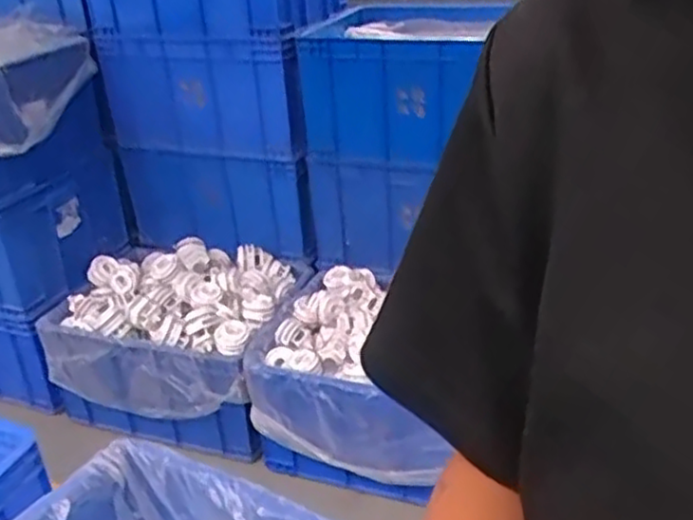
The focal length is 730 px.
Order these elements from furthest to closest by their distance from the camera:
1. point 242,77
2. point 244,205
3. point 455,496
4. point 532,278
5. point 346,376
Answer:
point 244,205 > point 242,77 > point 346,376 > point 455,496 > point 532,278

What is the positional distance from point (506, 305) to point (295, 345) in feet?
4.064

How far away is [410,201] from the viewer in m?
1.759

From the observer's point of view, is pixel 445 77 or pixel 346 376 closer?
pixel 346 376

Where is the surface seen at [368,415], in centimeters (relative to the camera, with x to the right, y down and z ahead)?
(4.2, 29.4, 138.3)

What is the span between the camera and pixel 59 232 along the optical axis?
5.984 ft

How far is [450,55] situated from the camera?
5.651 ft

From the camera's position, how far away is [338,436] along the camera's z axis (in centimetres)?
144.5

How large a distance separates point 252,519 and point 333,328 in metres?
0.775

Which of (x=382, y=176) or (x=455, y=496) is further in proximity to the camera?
(x=382, y=176)

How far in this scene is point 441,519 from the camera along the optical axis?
36.2 cm

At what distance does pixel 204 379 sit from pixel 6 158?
649 mm

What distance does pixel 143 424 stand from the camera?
1720 millimetres

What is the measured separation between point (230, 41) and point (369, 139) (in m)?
0.370

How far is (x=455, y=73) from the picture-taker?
5.692 feet

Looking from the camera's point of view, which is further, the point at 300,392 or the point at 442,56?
the point at 442,56

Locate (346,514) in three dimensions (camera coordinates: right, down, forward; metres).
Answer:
(0.001, 0.523, 1.499)

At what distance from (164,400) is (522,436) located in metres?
1.410

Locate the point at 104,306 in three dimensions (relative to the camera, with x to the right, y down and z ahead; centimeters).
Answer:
(-56.5, 11.0, 170.9)

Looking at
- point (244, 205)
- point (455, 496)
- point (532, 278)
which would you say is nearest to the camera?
point (532, 278)

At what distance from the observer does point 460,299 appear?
0.334m

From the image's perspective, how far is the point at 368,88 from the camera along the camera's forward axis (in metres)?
1.598

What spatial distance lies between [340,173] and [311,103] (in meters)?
0.181
